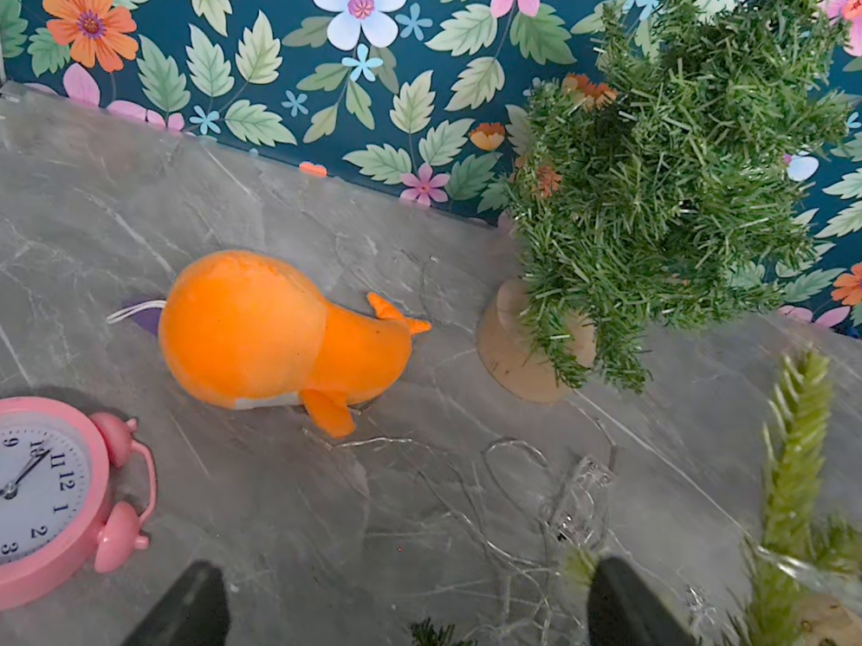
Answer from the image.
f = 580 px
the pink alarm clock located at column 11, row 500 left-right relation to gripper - Left.
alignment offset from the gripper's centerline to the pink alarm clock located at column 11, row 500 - 22.9 centimeters to the left / 17.4 centimeters down.
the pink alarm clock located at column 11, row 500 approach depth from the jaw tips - 17.3 centimeters.
